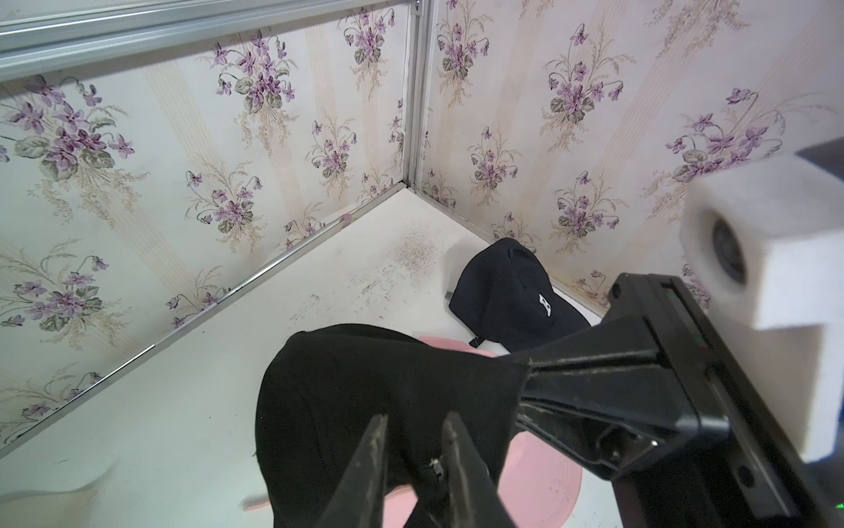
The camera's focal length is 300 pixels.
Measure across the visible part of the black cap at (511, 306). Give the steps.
Actual span ≈ 17.0 cm
Endpoints: (476, 335), (548, 278)
Span in pixels = √((548 - 476)² + (335 - 278)²) = 92 px
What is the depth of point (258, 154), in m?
0.498
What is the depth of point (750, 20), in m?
0.343
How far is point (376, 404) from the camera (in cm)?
13.7
